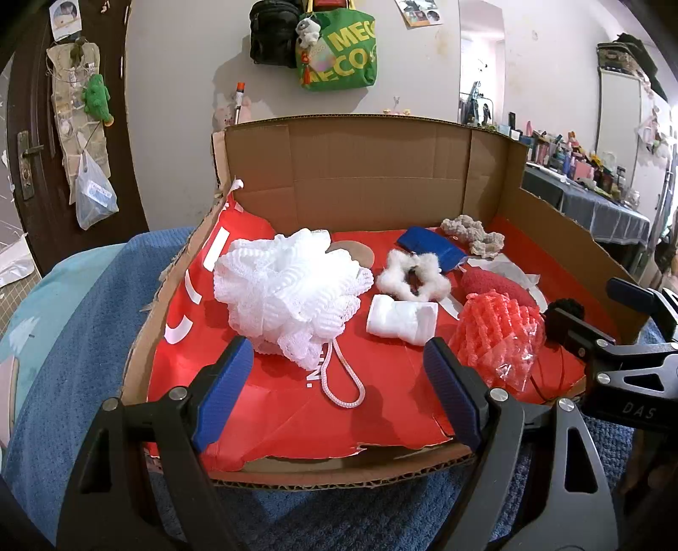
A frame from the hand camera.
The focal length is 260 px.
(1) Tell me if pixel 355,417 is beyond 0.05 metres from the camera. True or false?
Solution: true
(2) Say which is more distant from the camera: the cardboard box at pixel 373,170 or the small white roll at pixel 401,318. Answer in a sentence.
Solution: I'd go with the cardboard box.
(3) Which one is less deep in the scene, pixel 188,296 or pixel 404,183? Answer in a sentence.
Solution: That would be pixel 188,296.
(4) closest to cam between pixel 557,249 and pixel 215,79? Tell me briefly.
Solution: Going with pixel 557,249.
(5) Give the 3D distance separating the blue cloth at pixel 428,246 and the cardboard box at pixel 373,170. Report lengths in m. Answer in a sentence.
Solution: I'd say 0.102 metres.
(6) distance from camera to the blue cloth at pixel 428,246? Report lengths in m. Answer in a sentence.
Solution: It's about 0.261 metres away.
